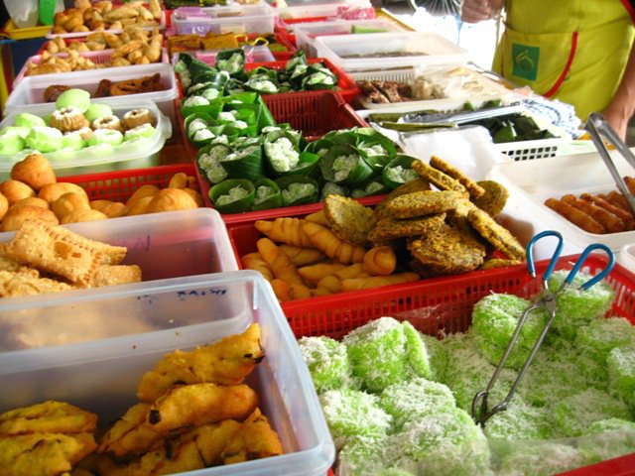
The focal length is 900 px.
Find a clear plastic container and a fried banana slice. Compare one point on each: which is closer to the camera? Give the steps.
Clear plastic container: at (90, 81), depth: about 170.3 cm
Fried banana slice: at (205, 364), depth: about 74.3 cm
Compare the depths: 74.3 < 170.3
Answer: fried banana slice
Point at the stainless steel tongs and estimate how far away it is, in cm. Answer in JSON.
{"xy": [540, 303], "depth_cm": 87.9}
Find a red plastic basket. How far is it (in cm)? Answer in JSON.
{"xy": [126, 180], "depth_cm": 125.2}
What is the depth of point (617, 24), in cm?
176.8
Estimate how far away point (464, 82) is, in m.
1.695
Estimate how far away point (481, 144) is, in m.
1.296
